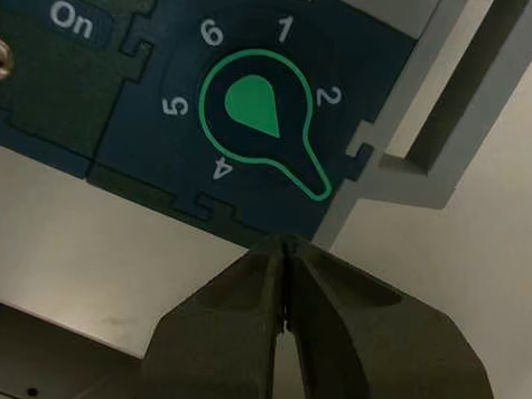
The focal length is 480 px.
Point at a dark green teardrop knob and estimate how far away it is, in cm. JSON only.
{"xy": [251, 113], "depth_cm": 17.6}
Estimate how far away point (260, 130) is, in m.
0.178
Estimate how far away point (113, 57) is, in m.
0.188
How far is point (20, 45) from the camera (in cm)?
18.5
